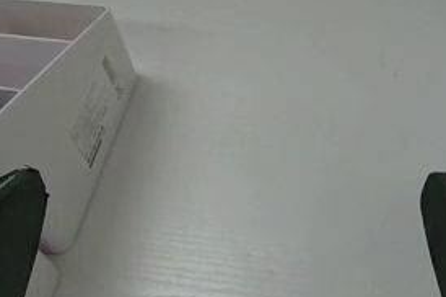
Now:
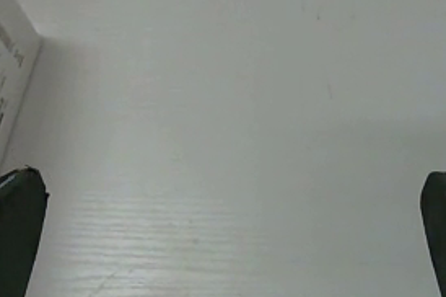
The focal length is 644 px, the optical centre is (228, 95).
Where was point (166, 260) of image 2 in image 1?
[244, 287]
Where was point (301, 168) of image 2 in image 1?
[375, 213]
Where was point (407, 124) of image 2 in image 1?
out of view
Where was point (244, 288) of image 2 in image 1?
out of view
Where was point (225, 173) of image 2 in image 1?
[302, 211]
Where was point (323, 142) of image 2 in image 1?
[396, 190]
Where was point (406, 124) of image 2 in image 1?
out of view
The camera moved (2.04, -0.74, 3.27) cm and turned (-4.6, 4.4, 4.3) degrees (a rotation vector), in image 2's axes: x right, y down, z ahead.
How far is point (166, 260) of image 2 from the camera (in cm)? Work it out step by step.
Match in image 1: (244, 287)
Lens distortion: small
With the camera's turn undone = (244, 287) rotated by (4.6, -4.4, -4.3) degrees = (207, 232)
Shift in x = 207 - 166 = 41 px
Pixels from centre = 207 - 228 = -21 px
Depth = (focal length × move right - pixels from centre × move ahead) / shift = (644 × 2.04 - (-21) × 3.27) / 41 = (1313.76 - (-68.67)) / 41 = 1382.43 / 41 = 33.7 cm
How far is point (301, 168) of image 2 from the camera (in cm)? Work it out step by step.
Match in image 1: (375, 213)
Lens distortion: small
With the camera's turn undone = (375, 213) rotated by (4.6, -4.4, -4.3) degrees = (329, 150)
Shift in x = 329 - 301 = 28 px
Pixels from centre = 329 - 228 = 101 px
Depth = (focal length × move right - pixels from centre × move ahead) / shift = (644 × 2.04 - 101 × 3.27) / 28 = (1313.76 - 330.27) / 28 = 983.49 / 28 = 35.1 cm
